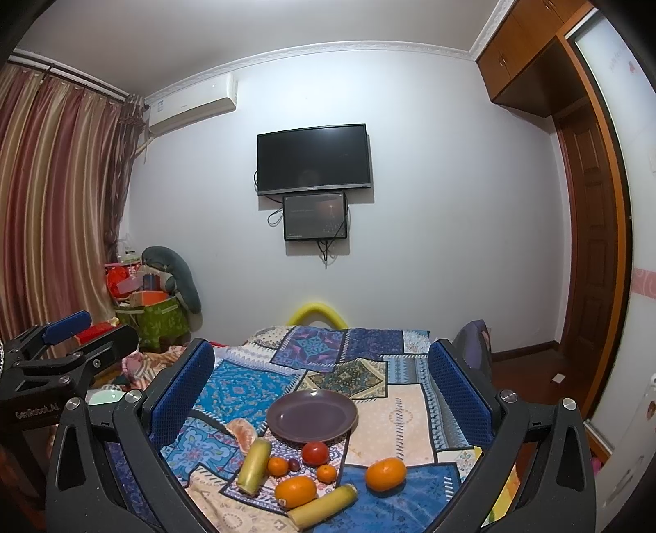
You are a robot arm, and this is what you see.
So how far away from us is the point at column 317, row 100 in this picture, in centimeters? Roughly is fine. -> Depth: 149 cm.
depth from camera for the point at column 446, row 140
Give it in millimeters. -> Depth: 1409 mm.
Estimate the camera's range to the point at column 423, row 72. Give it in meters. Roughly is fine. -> It's roughly 1.35 m from the lens.
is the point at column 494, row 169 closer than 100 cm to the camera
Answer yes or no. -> no
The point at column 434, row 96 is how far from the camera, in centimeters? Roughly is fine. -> Roughly 137 cm.
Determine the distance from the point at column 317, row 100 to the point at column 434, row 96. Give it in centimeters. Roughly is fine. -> Roughly 86 cm in a straight line.
